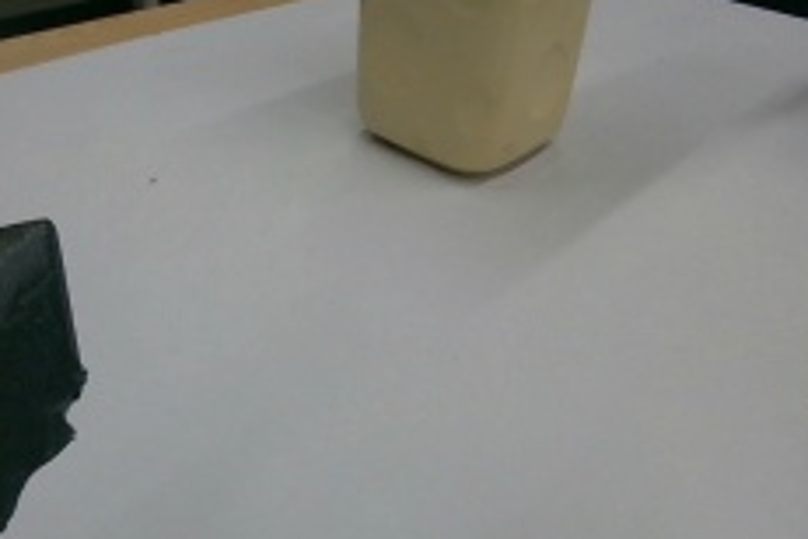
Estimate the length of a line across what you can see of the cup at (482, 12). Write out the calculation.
Real size ≈ 9.6 cm
Opposite edges: (363, 6), (587, 18)
Apparent size = √((587 - 363)² + (18 - 6)²) = 224 px
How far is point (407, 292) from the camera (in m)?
0.272
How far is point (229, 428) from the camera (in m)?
0.215
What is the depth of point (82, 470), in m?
0.199
